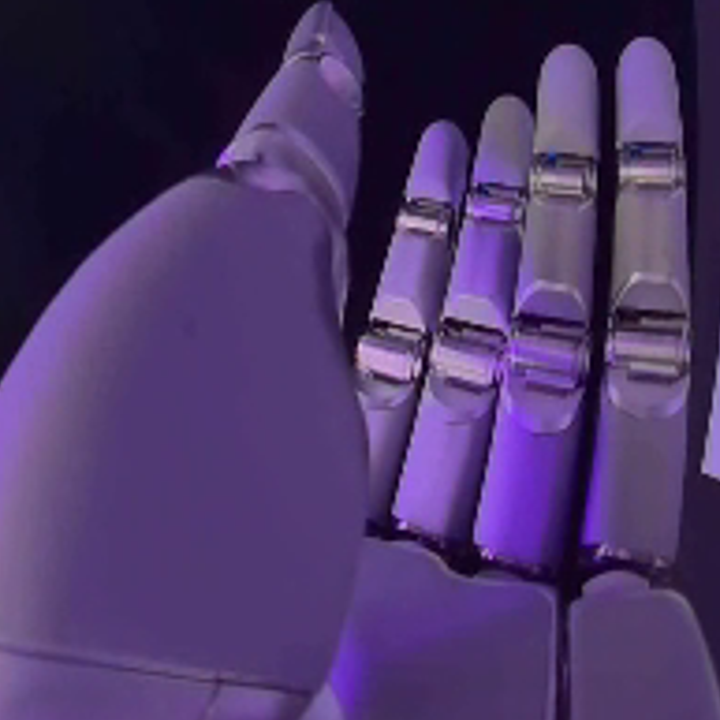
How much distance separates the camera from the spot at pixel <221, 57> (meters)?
0.531 meters

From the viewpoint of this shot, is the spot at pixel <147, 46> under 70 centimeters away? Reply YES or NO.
YES

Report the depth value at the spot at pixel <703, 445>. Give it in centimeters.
24.7 centimeters

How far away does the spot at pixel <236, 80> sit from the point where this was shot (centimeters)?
52.8 centimeters

